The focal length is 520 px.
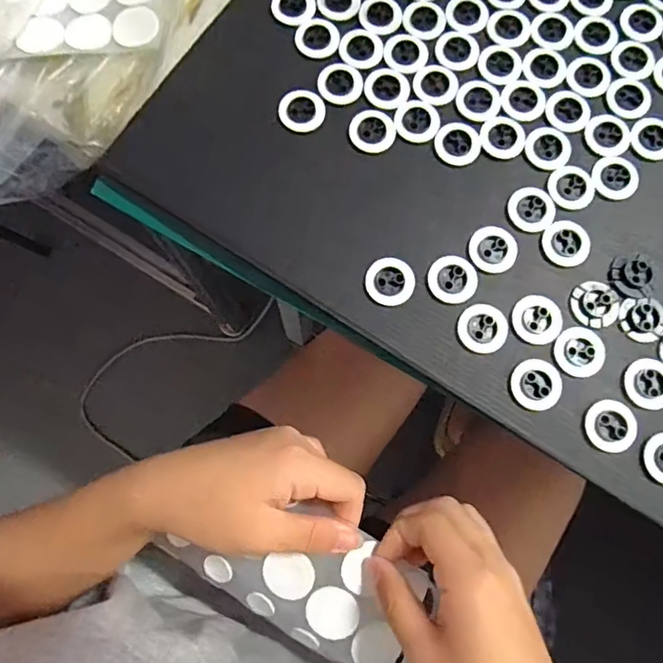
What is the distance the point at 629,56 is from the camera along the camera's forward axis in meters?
0.334

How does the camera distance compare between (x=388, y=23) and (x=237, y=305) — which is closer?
(x=388, y=23)

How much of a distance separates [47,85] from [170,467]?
0.251 m

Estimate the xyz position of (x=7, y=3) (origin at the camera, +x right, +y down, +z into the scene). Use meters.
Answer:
(-0.192, -0.195, 0.308)

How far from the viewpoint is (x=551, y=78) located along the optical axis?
331mm

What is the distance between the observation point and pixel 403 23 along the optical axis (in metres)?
0.336

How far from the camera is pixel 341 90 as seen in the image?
0.325 metres

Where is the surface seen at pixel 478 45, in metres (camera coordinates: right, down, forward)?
(0.094, -0.183, 0.333)

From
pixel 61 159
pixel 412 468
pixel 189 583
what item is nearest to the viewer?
pixel 61 159

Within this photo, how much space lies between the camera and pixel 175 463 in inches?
10.52

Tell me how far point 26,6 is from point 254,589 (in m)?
0.375

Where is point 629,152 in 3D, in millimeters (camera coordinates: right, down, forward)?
(186, -111, 323)

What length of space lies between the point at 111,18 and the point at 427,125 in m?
0.211

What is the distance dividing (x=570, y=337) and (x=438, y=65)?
18.8 cm

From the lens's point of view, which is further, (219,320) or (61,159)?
(219,320)

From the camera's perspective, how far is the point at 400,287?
0.302 meters

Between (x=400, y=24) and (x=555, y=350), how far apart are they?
0.751ft

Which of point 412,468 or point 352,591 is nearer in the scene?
point 352,591

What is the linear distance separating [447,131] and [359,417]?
29.5 cm

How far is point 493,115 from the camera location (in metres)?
0.324

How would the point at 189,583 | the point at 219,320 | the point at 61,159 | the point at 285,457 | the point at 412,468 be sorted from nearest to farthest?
the point at 285,457 → the point at 61,159 → the point at 189,583 → the point at 412,468 → the point at 219,320

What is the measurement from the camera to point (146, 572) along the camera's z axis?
371 mm

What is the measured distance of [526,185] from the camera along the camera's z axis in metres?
0.316
